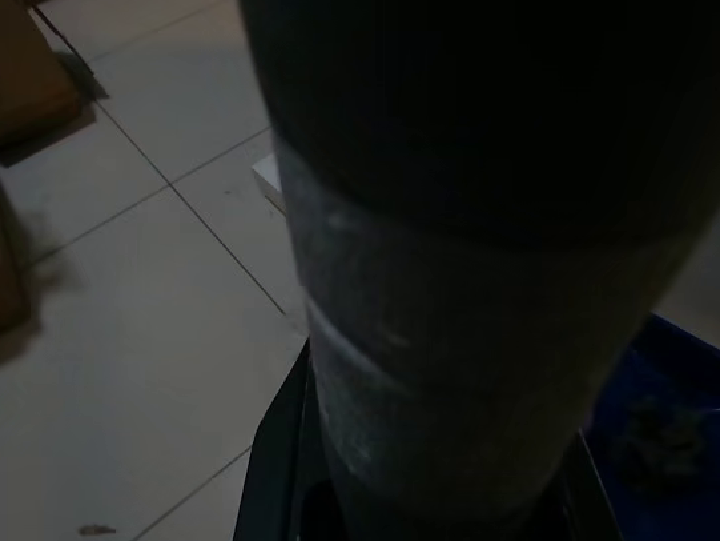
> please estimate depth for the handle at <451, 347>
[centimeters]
Close to 4.8 centimeters.
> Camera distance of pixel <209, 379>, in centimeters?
Its depth is about 84.0 centimeters.
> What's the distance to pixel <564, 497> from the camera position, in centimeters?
Close to 6.5 centimeters.
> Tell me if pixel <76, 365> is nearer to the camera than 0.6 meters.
no
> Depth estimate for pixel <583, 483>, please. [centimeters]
Approximately 6.7 centimeters.
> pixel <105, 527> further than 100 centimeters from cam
no
